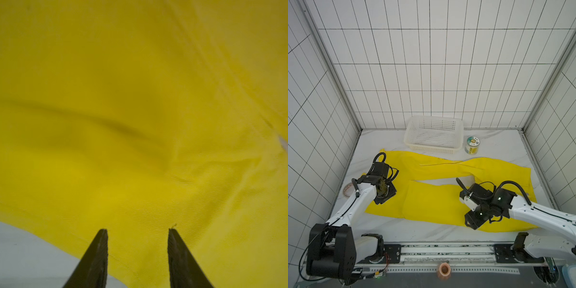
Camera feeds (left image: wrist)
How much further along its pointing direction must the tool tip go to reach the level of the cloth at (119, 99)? 5.7 centimeters forward.
